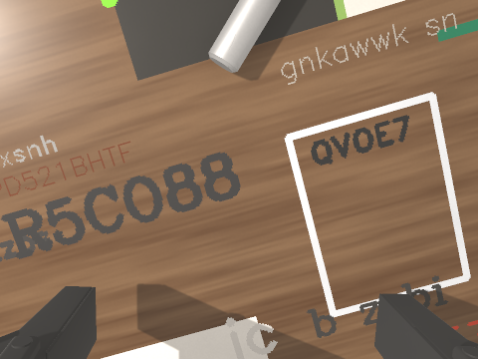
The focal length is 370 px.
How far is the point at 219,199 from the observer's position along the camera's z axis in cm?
14.9

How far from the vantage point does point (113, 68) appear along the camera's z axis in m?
0.138

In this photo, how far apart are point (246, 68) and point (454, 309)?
5.19 inches

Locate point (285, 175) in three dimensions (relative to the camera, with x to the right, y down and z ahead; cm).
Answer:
(1.8, -0.2, 14.9)

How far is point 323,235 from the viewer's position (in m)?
0.154

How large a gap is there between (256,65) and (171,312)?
0.105 metres

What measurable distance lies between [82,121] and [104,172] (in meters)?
0.022

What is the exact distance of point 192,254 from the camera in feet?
0.497

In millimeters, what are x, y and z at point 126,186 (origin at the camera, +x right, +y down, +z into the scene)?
(-45, 3, 145)

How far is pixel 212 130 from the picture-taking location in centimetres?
14.4

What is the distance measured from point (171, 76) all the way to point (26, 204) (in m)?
0.076

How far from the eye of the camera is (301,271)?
0.156 meters

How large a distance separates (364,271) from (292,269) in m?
0.030

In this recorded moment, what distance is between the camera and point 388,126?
0.149 metres

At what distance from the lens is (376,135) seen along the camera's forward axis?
0.490ft

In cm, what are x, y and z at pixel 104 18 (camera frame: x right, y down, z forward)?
(-4.9, -5.9, 13.5)

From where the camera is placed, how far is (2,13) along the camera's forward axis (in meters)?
0.131

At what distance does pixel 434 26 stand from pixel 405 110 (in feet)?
0.105
